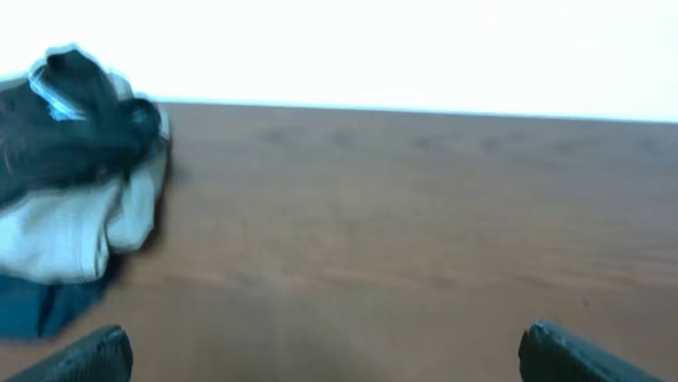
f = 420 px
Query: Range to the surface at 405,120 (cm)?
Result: 60.9 cm
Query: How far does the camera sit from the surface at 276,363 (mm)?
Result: 283 mm
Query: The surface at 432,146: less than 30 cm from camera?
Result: no
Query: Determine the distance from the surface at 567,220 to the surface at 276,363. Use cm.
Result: 33.9 cm
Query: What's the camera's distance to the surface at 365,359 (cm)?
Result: 29.1 cm
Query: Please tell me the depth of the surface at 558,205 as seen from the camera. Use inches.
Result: 18.3 in
